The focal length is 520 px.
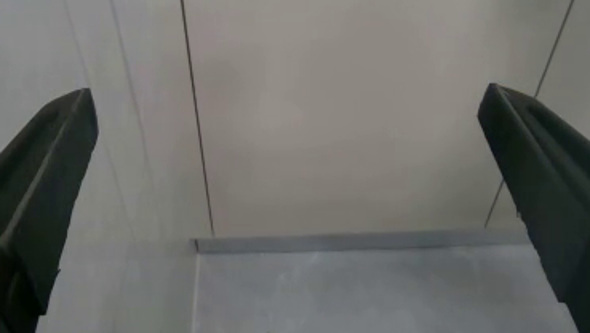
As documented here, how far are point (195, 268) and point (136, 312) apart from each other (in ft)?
1.182

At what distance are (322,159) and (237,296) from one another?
0.278 m

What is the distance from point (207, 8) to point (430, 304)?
56.6 cm

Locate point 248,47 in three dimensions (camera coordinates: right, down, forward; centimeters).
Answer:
(-4.8, -12.5, 53.8)

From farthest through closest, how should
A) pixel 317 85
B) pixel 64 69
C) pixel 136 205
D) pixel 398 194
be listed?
pixel 398 194
pixel 317 85
pixel 136 205
pixel 64 69

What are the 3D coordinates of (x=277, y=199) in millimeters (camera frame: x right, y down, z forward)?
(-24, 43, 716)

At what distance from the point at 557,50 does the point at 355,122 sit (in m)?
0.232

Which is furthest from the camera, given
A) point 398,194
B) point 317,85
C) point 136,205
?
point 398,194

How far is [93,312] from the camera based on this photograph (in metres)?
0.341

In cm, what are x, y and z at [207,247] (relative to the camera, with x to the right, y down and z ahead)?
(-14.3, 12.9, 84.9)

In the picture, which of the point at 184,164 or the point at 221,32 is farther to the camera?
the point at 184,164

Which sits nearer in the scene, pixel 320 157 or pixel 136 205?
pixel 136 205

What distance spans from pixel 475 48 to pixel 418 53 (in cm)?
6.3

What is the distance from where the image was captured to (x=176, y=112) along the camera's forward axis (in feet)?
1.925

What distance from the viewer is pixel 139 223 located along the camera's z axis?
0.462 meters

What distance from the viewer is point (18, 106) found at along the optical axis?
0.755 ft

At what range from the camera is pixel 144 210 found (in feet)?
1.556

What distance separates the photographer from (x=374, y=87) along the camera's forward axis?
0.596m

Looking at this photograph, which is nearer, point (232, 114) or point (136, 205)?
point (136, 205)

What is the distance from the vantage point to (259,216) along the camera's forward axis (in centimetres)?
74.1

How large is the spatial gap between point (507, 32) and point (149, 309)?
1.520 feet

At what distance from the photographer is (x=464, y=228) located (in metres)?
0.803

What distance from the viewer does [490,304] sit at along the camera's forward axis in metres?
0.830
